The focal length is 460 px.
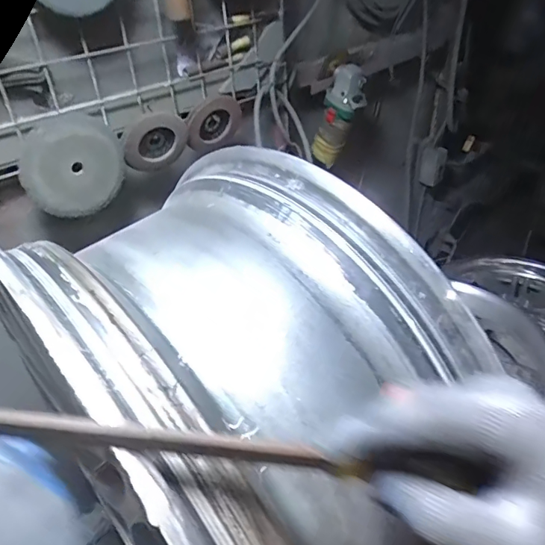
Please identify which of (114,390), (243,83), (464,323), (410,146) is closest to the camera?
(114,390)

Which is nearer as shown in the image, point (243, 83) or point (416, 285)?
point (416, 285)

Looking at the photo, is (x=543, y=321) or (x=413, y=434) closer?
(x=413, y=434)

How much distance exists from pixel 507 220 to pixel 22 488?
1713 millimetres

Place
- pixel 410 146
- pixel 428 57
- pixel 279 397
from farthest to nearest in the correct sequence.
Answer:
pixel 410 146
pixel 428 57
pixel 279 397

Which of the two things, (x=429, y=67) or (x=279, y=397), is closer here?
(x=279, y=397)

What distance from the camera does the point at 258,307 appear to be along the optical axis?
313 millimetres

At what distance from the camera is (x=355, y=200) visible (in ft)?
1.133

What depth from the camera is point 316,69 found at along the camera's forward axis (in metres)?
0.852

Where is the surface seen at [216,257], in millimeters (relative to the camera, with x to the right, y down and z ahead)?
(-41, -11, 340)

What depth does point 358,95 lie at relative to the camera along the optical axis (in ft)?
2.738

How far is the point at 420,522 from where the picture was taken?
209mm

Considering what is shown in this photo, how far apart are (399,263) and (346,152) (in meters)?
0.848

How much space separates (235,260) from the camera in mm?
336

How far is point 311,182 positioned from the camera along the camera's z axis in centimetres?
36.7

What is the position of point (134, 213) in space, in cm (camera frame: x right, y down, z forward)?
(-21.5, -9.1, 72.0)

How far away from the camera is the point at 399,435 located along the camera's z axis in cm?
20.4

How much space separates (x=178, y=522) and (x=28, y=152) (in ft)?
1.583

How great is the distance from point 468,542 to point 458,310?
15.3 cm

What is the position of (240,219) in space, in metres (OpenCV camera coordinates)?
(-0.026, -0.042, 0.368)

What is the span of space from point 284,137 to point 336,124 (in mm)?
129

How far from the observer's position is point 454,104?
1.062 m
